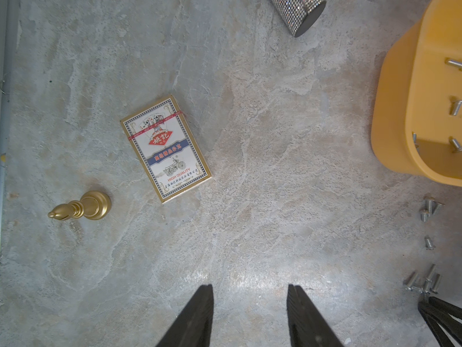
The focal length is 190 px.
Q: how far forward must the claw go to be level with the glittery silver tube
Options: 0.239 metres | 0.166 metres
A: 0.166 metres
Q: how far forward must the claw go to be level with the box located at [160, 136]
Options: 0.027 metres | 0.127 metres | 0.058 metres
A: 0.127 metres
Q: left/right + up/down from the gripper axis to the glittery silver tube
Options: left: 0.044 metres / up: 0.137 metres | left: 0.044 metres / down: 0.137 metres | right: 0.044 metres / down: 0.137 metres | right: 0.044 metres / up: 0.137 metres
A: right: 0.044 metres / up: 0.137 metres
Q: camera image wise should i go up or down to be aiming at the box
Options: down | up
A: up
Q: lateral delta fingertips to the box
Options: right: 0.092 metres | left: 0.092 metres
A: left: 0.092 metres
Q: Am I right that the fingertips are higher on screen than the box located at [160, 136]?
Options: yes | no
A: no
